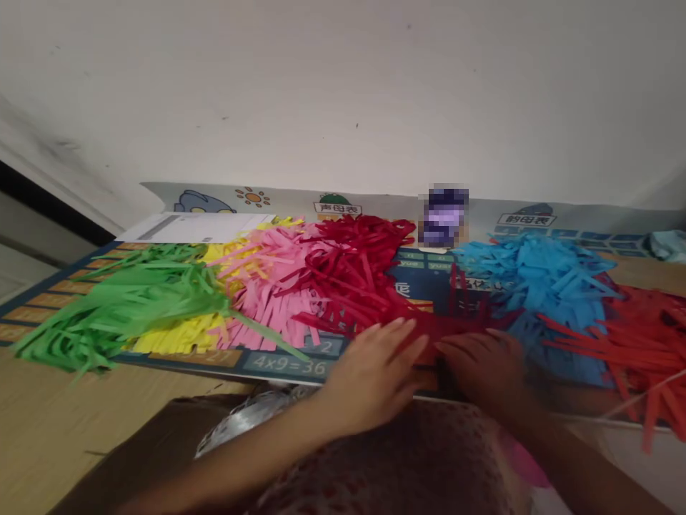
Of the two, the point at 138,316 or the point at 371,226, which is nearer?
the point at 138,316

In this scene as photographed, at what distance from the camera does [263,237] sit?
501 mm

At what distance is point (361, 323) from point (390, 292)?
9.6 centimetres

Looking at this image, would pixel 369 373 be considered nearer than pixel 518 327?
Yes

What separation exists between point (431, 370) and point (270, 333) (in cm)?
27.1

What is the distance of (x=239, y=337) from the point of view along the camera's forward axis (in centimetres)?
39.9

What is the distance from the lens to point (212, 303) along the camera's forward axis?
405 millimetres

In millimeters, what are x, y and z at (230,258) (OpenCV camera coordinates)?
(-232, 3, 513)

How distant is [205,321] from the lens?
41.8cm

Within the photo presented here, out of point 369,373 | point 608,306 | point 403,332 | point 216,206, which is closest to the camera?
point 369,373

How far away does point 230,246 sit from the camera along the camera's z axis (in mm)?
544

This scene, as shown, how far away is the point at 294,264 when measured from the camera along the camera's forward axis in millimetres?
493

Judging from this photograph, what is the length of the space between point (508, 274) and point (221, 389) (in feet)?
4.15

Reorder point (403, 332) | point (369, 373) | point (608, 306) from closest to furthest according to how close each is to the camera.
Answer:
point (369, 373) < point (403, 332) < point (608, 306)

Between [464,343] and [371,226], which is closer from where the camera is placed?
[464,343]

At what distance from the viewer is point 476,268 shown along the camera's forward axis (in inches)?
18.45

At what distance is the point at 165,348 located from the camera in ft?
1.30

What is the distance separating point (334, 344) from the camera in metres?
0.38

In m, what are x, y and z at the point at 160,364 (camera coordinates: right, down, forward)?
(-0.276, 0.220, 0.389)

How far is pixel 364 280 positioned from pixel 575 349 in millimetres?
369

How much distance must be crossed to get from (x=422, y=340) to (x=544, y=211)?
0.54 meters

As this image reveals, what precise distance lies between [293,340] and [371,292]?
168 mm

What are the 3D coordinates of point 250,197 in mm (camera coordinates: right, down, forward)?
(-245, -216, 654)
